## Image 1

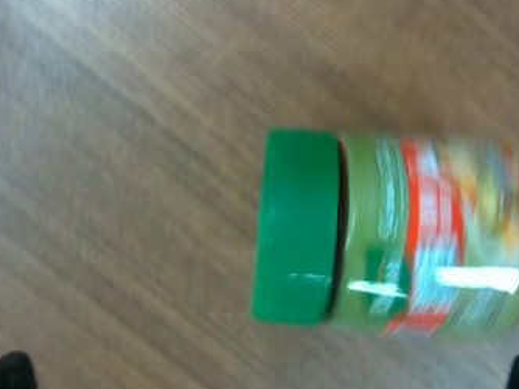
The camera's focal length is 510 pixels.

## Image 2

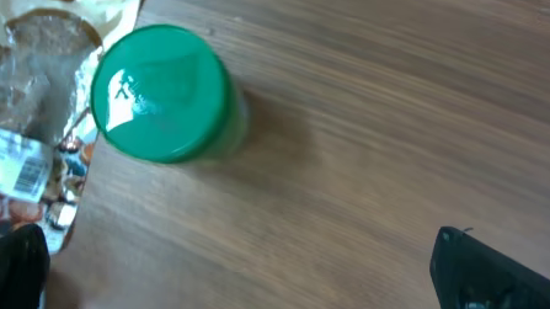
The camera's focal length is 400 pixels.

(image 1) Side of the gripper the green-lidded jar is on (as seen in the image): right
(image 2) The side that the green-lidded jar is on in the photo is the left.
